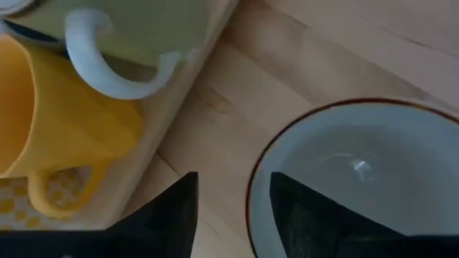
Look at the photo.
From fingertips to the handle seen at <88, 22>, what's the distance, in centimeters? The separation between the fingertips and the handle seen at <88, 22> measures 11.6 centimeters.
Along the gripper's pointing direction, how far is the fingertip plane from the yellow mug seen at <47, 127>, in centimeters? The fingertips would come level with the yellow mug seen at <47, 127> after a forward move of 4.8 centimeters.
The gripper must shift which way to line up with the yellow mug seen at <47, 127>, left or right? Compared with the jaws, the yellow mug seen at <47, 127> is off to the left.
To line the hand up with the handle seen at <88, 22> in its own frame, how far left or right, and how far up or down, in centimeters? Aligning the claw with the handle seen at <88, 22> in the gripper frame takes 7.9 centimeters to the left and 7.0 centimeters up.
